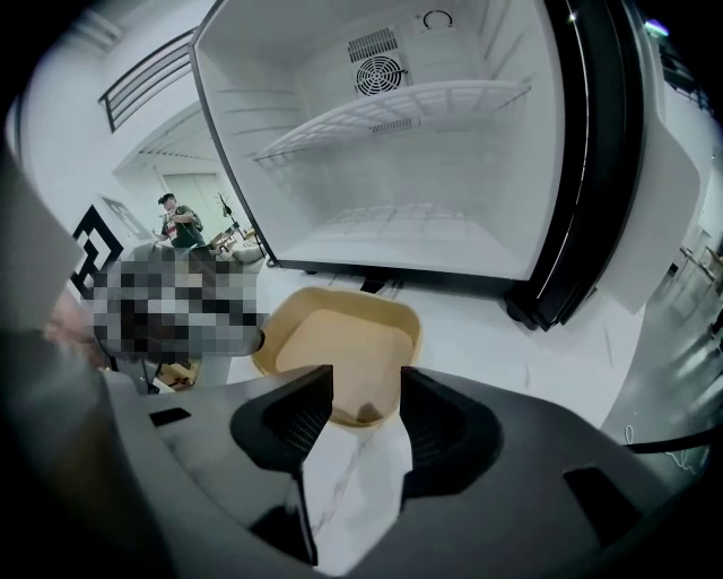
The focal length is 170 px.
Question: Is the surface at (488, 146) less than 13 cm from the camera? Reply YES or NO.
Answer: NO

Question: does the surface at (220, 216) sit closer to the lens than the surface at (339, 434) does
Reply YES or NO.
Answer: NO

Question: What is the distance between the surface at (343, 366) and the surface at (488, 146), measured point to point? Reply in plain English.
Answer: 37.5 cm or so.

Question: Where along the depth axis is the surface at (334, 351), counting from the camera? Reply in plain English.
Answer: Its depth is about 17.8 cm.

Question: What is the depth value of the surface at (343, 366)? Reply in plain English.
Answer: Estimated at 16.0 cm.

